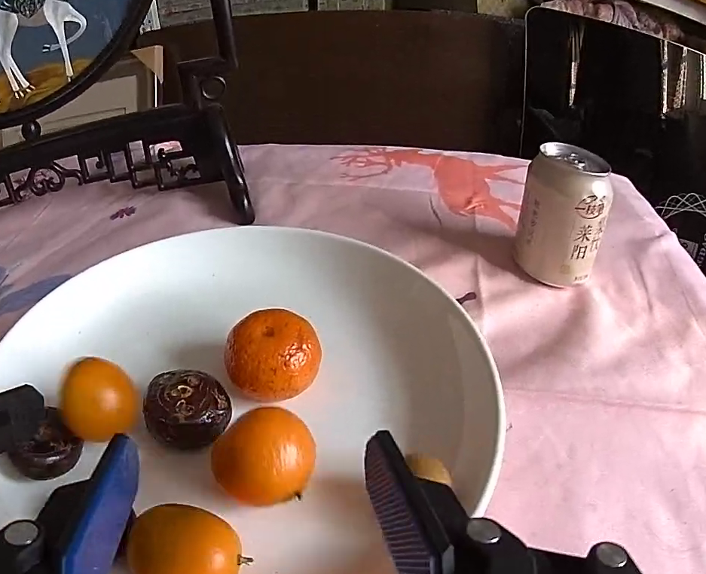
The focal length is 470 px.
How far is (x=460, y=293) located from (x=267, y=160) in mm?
290

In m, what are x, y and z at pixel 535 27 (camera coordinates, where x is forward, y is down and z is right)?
(0.791, -0.525, 0.398)

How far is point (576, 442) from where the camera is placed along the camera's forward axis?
20.4 cm

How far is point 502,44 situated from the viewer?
872 millimetres

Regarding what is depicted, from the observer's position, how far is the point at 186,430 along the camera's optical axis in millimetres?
182

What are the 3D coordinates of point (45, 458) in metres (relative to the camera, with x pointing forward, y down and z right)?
(0.156, 0.073, -0.129)

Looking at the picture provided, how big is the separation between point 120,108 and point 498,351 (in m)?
1.131

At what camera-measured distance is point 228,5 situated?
0.343 meters

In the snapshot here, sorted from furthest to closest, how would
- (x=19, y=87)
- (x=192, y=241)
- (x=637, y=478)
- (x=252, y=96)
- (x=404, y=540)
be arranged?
(x=252, y=96)
(x=19, y=87)
(x=192, y=241)
(x=637, y=478)
(x=404, y=540)

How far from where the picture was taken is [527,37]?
80.4 centimetres

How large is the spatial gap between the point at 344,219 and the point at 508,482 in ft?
0.831

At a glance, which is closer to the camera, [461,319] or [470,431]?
[470,431]

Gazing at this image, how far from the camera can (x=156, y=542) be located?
12.6cm

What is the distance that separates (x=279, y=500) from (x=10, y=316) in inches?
9.54

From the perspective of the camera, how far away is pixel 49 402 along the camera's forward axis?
20.3cm

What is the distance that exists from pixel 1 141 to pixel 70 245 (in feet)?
3.810

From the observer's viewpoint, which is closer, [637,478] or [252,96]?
[637,478]

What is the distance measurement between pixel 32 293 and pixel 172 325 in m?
0.130

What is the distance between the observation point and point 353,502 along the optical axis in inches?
6.97

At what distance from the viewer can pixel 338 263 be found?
0.282 metres

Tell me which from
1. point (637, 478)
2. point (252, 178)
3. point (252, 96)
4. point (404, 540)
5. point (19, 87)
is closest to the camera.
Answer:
point (404, 540)

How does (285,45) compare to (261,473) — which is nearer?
(261,473)

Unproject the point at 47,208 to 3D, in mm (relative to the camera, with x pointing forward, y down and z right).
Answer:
(415, -92, -321)
